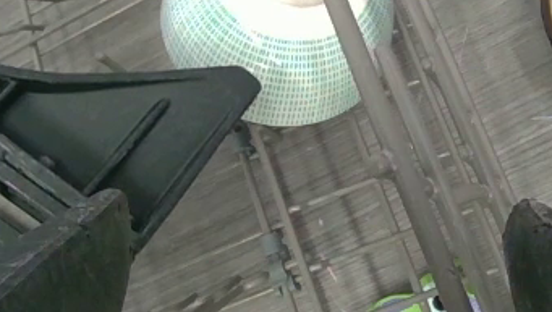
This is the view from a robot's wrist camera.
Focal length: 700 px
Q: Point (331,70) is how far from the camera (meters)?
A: 0.295 m, roughly.
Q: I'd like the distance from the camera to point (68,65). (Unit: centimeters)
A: 46.5 cm or so.
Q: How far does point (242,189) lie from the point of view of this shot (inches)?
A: Close to 16.0 in.
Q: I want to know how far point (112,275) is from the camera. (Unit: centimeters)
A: It's roughly 14.0 cm from the lens.
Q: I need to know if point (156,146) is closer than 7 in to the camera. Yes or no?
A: no
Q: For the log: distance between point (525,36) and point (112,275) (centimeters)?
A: approx 28.3 cm
